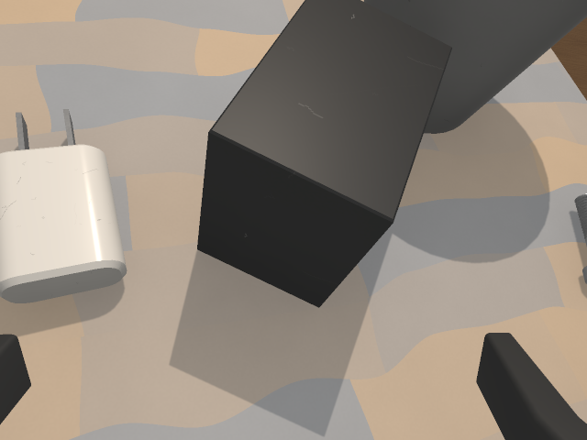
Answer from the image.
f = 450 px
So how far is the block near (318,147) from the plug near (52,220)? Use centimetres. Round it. 7
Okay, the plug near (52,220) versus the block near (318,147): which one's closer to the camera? block
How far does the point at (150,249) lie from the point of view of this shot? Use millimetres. 142
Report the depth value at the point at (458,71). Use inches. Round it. 6
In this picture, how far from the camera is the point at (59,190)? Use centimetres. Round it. 13
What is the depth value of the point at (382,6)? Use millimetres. 159
